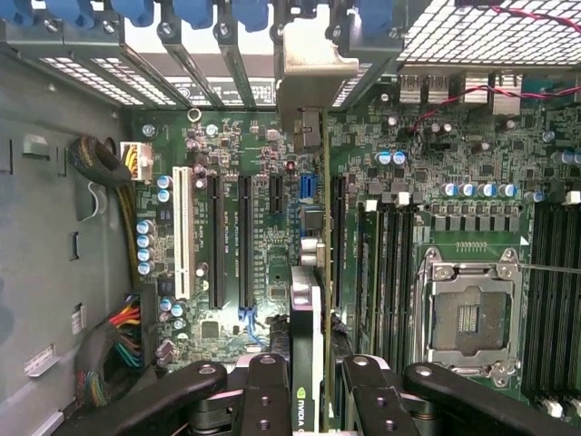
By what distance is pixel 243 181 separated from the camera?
0.762 feet

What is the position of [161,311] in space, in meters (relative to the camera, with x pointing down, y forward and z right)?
(0.060, 0.242, -0.087)

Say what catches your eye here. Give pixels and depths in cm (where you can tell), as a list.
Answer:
- gpu (306, 310)
- bare processor socket (467, 318): 25.1 cm
- motherboard (273, 273): 24.7 cm
- blue connector (308, 186): 23.5 cm

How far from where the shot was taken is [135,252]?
241 millimetres

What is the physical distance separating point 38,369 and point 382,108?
0.777 feet

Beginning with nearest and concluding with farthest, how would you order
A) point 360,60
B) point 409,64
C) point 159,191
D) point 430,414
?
point 430,414 → point 360,60 → point 409,64 → point 159,191

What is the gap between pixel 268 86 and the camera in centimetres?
18.9

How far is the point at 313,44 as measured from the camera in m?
0.13

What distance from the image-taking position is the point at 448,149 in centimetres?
24.1

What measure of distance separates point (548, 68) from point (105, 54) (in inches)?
9.20

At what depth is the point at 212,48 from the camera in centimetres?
13.6

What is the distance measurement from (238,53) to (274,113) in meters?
0.10

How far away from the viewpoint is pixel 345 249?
0.805 ft

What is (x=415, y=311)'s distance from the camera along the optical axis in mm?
249

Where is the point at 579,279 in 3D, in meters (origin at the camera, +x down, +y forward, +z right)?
(0.041, 0.251, 0.206)

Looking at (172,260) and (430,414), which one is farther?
(172,260)

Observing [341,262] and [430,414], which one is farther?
[341,262]

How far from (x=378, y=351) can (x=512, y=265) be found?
11.1 centimetres
